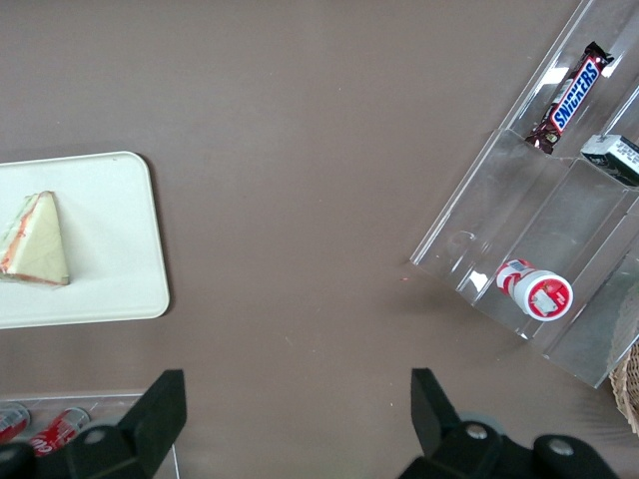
The estimated depth of the tray near (110, 250) from the camera is 62.1 cm.
The estimated depth of pixel (228, 73) from the camera is 56.7 cm.
The estimated depth of pixel (451, 386) from the camera is 63.0 cm.
The estimated depth of pixel (546, 181) from the camera is 56.2 cm.
The estimated depth of pixel (261, 338) from the camera is 63.6 cm.
The estimated depth of pixel (427, 285) from the camera is 60.5 cm.
The estimated depth of pixel (491, 221) from the camera is 57.9 cm.
Relative to the camera, pixel (462, 233) sits at a depth of 58.6 cm.
